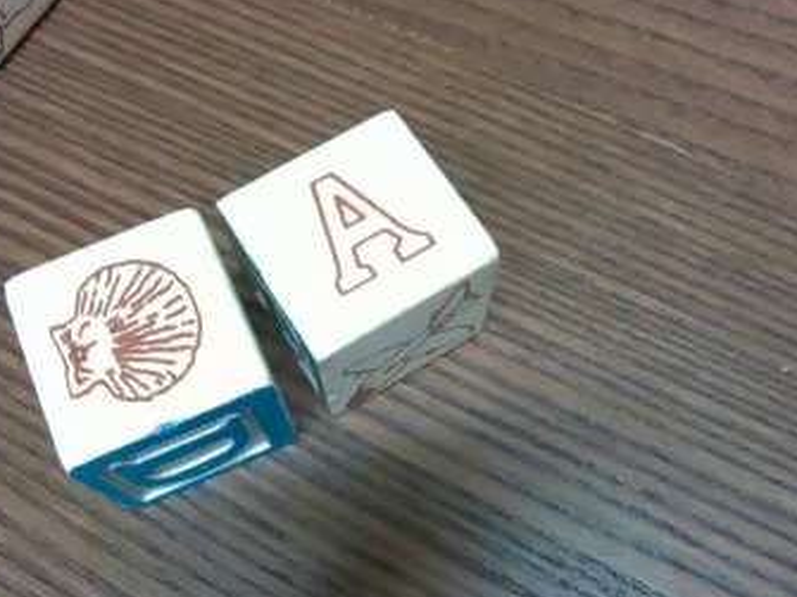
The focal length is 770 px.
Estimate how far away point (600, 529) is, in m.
0.127
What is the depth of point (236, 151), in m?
0.150
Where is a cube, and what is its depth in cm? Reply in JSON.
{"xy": [146, 367], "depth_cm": 10.4}
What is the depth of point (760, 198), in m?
0.145
